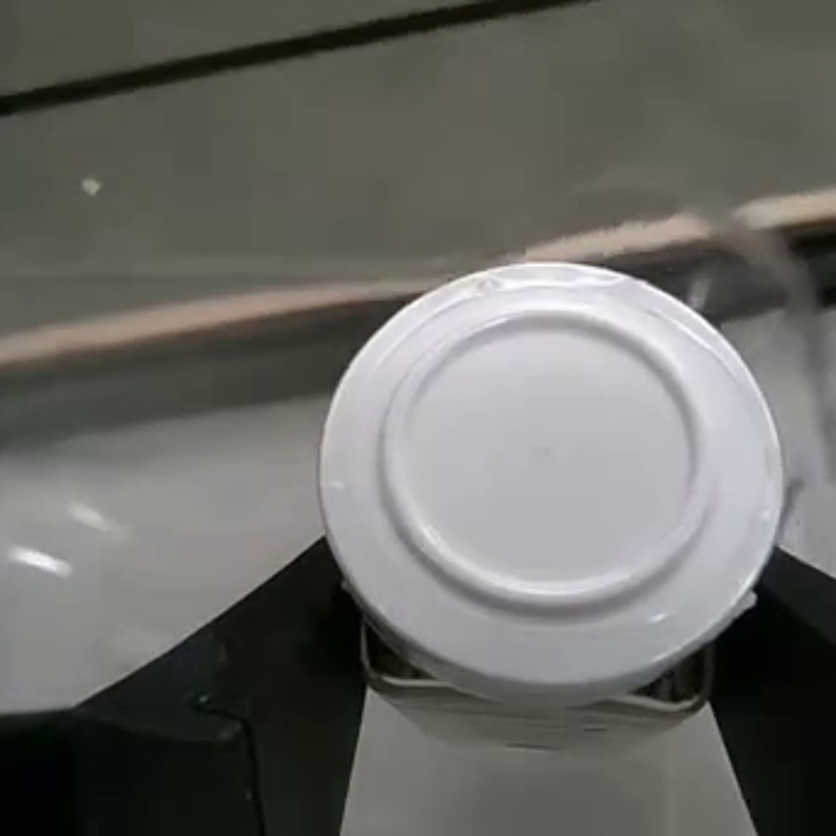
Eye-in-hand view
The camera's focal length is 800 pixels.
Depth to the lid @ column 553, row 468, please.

7 cm.

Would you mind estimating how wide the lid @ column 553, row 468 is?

4 cm.

